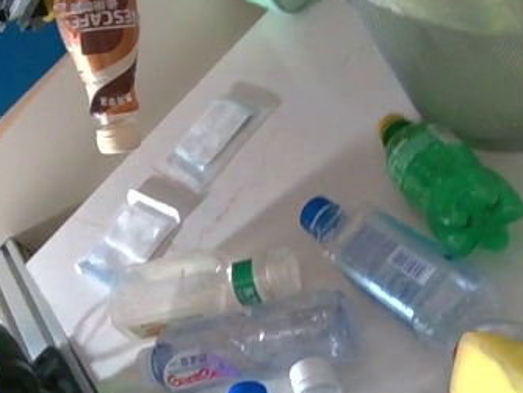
> If the photo were rotated 180 degrees, which side of the green bottle @ (468, 202) would the white cap @ (315, 371) be on, left or right?
(A) right (B) left
A
> Would the test x > width / 2 evaluate to true for the green bottle @ (468, 202)?
(A) yes (B) no
A
> After applying np.flipud to the image, which would appear higher, the white cap @ (315, 371) or the green bottle @ (468, 202)?
(A) the green bottle (B) the white cap
B
> If you read the image row by row starting at the bottom edge, which of the white cap @ (315, 371) or the green bottle @ (468, 202) comes up first?
(A) the white cap (B) the green bottle
A
